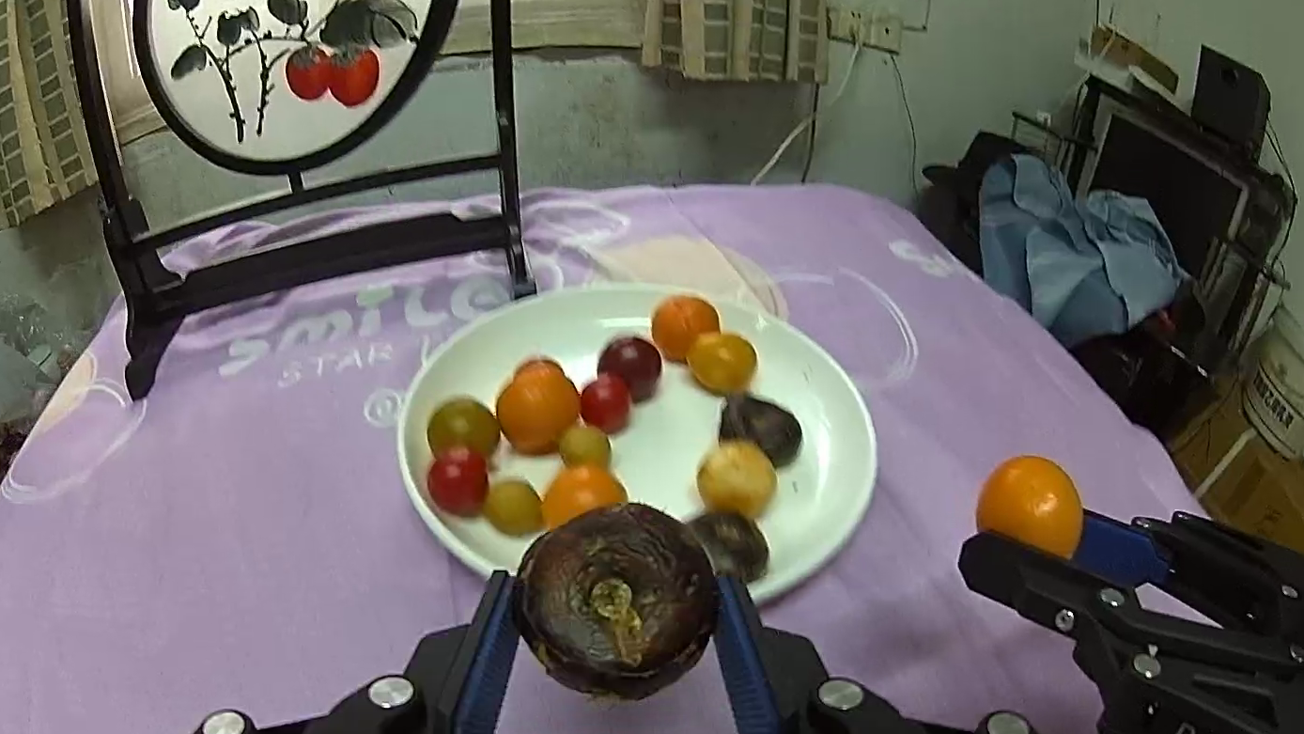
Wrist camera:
Find the true width of the dark brown wrinkled fruit located at [615, 593]. No need to be exact. Say it as you would aloud.
Answer: Thirty-nine millimetres
For this image, determine the depth of the white plate. No need to be exact. Say it as you would aloud.
Answer: Two hundred eighty-eight millimetres
Depth of the dark brown wrinkled fruit located at [615, 593] from the viewer? No need to be exact. Say it as you would aloud.
Answer: One hundred eight millimetres
